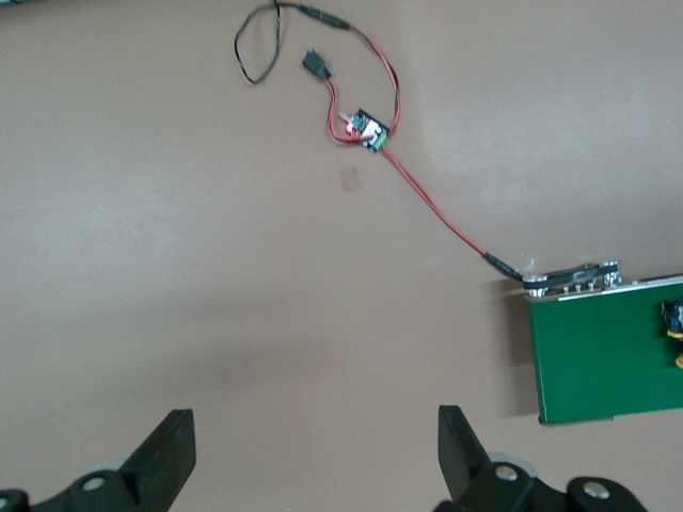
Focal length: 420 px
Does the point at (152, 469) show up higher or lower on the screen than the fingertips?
Lower.

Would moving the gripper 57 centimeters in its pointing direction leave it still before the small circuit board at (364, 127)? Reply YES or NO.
NO.

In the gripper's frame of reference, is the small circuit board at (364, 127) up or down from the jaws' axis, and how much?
Up 19.7 centimeters.

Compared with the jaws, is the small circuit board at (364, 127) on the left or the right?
Right.

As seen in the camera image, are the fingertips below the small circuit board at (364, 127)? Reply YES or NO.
YES.

